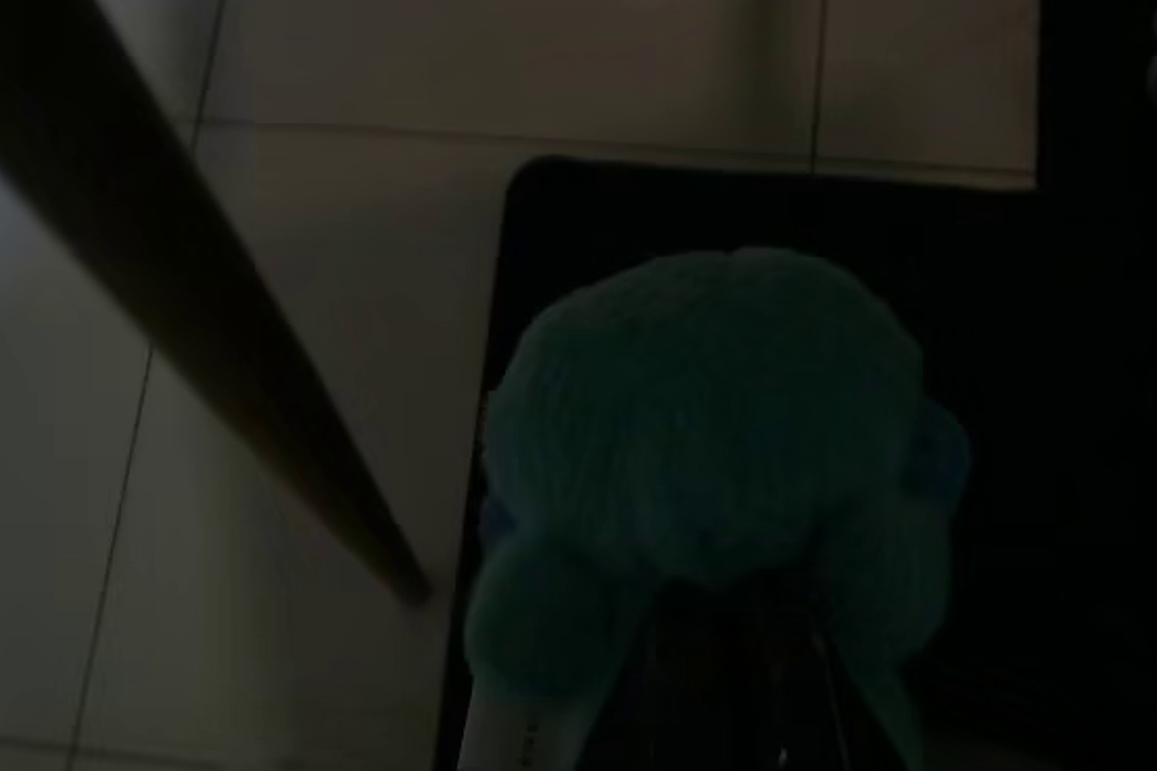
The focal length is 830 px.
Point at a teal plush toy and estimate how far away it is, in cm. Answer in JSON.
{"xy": [709, 418], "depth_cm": 10.5}
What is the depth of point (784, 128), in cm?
78.9
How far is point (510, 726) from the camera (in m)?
0.134
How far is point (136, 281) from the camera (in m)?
0.275
